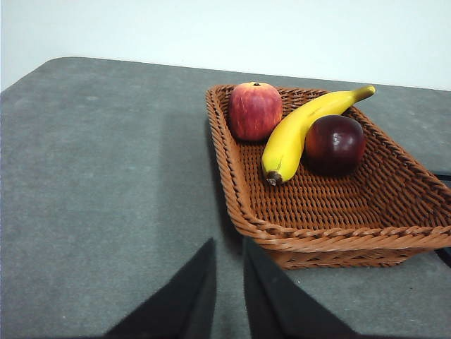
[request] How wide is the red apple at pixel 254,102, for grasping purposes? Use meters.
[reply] 0.066 meters
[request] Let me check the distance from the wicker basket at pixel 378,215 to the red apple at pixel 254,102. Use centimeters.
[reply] 18.2 centimeters
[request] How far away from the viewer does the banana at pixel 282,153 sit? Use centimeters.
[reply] 33.0 centimeters
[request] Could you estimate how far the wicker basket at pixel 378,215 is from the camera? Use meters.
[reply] 0.321 meters
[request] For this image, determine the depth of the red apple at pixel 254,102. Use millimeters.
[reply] 379 millimeters
